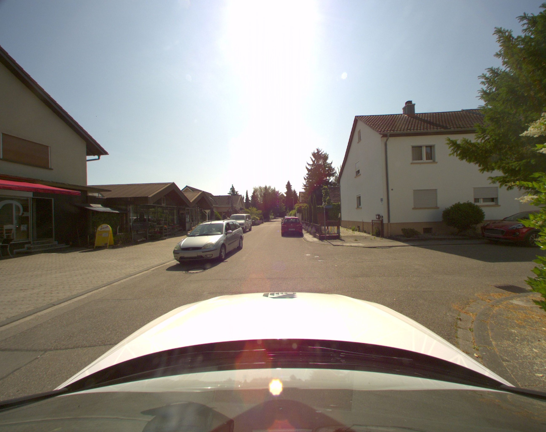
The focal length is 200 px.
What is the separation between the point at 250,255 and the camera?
839 centimetres

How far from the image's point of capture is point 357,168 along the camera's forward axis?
17263 mm

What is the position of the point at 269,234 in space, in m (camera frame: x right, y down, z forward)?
(-0.61, 1.67, 17.30)

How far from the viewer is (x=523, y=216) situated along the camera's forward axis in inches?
89.9

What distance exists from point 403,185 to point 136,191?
19.5 m

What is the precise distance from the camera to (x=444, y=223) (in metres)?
12.8

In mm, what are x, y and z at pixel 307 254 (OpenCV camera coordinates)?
(1217, 1576, 8172)

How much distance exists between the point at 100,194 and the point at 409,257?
18.7 m

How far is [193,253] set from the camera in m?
7.42

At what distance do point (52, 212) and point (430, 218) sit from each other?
73.2 feet

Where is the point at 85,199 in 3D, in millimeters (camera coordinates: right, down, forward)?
(-12359, -967, 13207)

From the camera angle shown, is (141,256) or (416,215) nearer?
(141,256)

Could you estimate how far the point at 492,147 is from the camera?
3.22 m

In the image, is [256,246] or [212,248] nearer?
[212,248]

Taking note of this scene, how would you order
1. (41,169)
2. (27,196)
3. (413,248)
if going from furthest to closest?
(41,169)
(27,196)
(413,248)

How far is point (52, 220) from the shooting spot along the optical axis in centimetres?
1144

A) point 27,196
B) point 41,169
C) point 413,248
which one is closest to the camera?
point 413,248

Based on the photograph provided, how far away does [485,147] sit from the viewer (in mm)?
3304

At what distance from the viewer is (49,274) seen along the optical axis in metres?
6.44

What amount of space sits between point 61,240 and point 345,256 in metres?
15.6

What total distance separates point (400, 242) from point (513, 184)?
9.47 m

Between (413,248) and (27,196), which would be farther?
(27,196)

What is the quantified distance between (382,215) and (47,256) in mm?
17764
